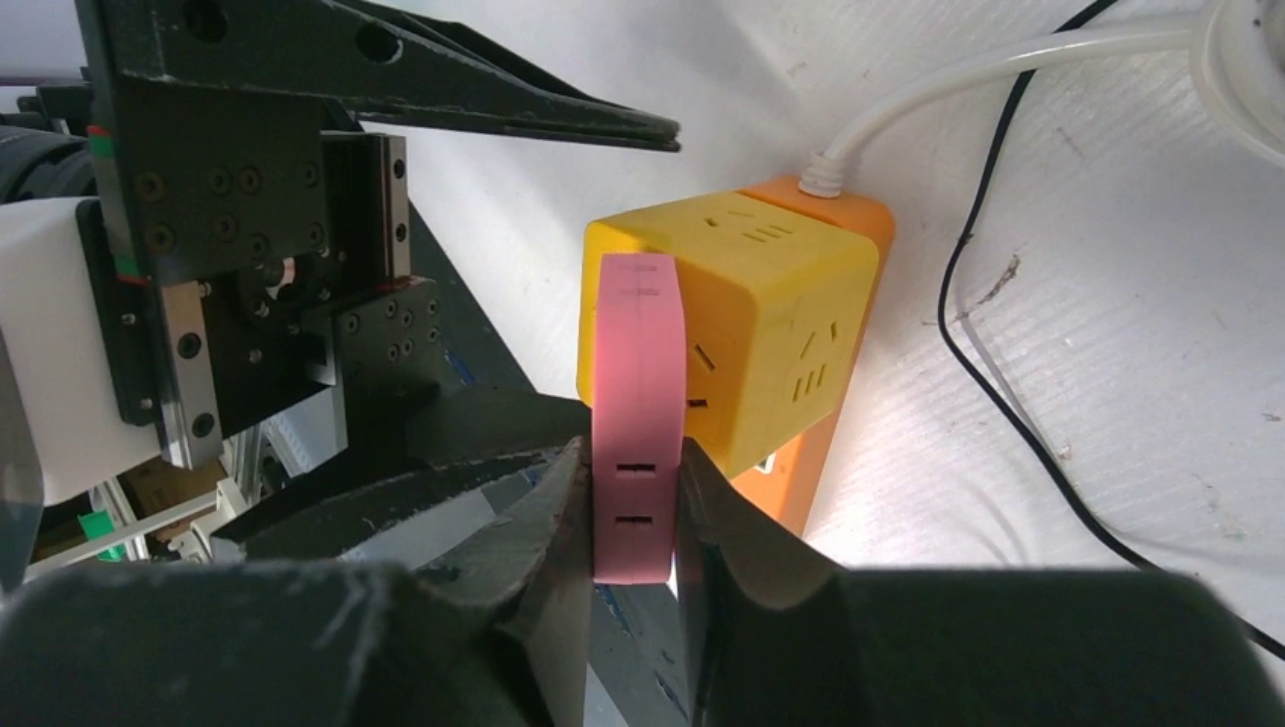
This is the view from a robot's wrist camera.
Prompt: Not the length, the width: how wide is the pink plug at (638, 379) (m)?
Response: I'd say 0.017 m.

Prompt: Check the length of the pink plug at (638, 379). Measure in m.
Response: Looks like 0.069 m.

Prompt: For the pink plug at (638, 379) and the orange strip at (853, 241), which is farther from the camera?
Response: Farther: the orange strip

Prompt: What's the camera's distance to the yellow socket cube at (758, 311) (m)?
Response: Somewhere near 0.147 m.

